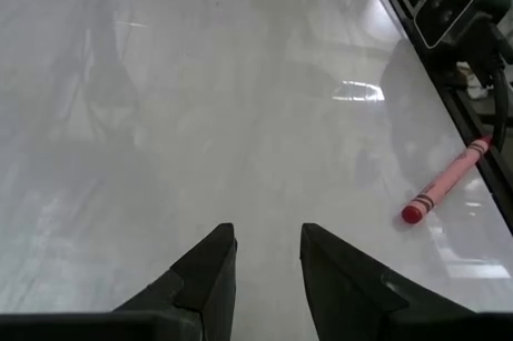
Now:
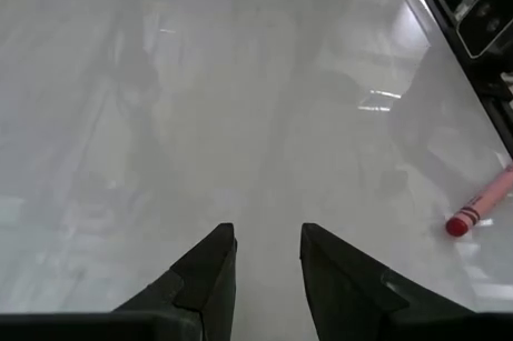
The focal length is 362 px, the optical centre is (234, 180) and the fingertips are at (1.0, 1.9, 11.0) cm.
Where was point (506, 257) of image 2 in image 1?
[460, 241]
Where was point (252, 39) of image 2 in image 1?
[223, 32]
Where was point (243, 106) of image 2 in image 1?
[216, 100]
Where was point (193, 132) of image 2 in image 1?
[167, 129]
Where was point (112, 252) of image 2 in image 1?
[90, 254]
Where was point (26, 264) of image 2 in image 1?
out of view
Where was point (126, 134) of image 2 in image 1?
[98, 133]
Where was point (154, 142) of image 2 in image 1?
[128, 140]
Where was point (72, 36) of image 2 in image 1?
[37, 33]
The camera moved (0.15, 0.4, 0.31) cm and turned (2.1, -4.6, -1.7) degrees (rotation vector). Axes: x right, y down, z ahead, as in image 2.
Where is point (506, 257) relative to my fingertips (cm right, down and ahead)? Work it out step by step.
In image 1: (460, 241)
Lens distortion: small
With the camera's turn undone = (460, 241) rotated by (-2.1, 4.6, 1.7) degrees = (502, 266)
Shift in y = 266 - 257 = 9 px, too small to triangulate
Depth ≈ 16.7 cm
Right of the camera ≈ 12.8 cm
Down from the camera ≈ 3.6 cm
Offset = (right, down, depth) - fingertips = (12.8, 3.6, 16.7) - (1.0, 1.9, 11.0) = (11.8, 1.7, 5.7) cm
Would closing now pinch that exact spot? no
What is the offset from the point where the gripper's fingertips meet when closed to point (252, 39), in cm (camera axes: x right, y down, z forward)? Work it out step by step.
In image 1: (223, 32)
Lens distortion: small
With the camera's turn undone = (223, 32) rotated by (-2.1, 4.6, 1.7) degrees = (256, 47)
Shift in y = 47 - 39 = 8 px, too small to triangulate
Depth ≈ 24.1 cm
Right of the camera = (x - centre x) · depth / focal length = (252 - 234) · 24.1 / 362 = 1.2 cm
Down from the camera = (y - centre y) · depth / focal length = (39 - 180) · 24.1 / 362 = -9.4 cm
Offset = (right, down, depth) - fingertips = (1.2, -9.4, 24.1) - (1.0, 1.9, 11.0) = (0.2, -11.3, 13.1) cm
Would closing now pinch that exact spot? no
